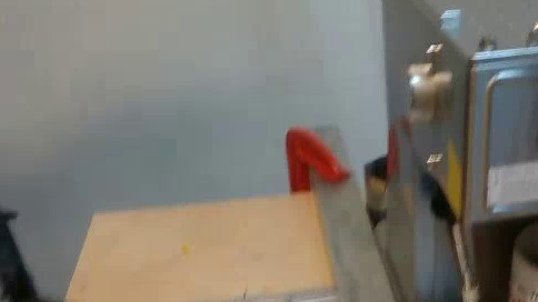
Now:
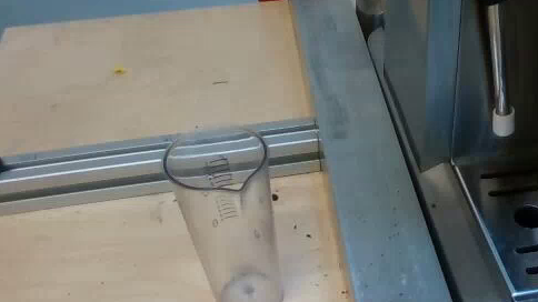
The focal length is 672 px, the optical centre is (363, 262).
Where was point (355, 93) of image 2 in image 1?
[365, 269]
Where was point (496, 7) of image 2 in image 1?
[457, 225]
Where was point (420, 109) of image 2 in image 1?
[412, 284]
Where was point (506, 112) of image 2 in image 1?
[471, 288]
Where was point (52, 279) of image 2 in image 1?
out of view
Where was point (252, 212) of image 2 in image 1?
out of view
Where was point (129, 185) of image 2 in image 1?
out of view
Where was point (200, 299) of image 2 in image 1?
out of view
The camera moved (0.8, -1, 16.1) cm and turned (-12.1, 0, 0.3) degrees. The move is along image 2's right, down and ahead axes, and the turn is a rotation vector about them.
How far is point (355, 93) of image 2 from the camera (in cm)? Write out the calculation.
In image 1: (365, 269)
Lens distortion: small
Without the rotation = (365, 269) rotated by (12.1, 0, -0.3) degrees = (365, 125)
Disparity in y = 125 - 93 = 32 px
Pixels from centre = 125 - 262 = -137 px
Depth = (focal length * move down - pixels from centre * move ahead) / disparity = (672 * (-1) - (-137) * 16.1) / 32 = (-672 - (-2205.7)) / 32 = 1533.7 / 32 = 47.9 cm
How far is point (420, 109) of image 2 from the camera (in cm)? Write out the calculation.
In image 1: (412, 284)
Lens distortion: small
Without the rotation = (412, 284) rotated by (12.1, 0, -0.3) degrees = (413, 141)
Disparity in y = 141 - 109 = 32 px
Pixels from centre = 141 - 262 = -121 px
Depth = (focal length * move down - pixels from centre * move ahead) / disparity = (672 * (-1) - (-121) * 16.1) / 32 = (-672 - (-1948.1)) / 32 = 1276.1 / 32 = 39.9 cm
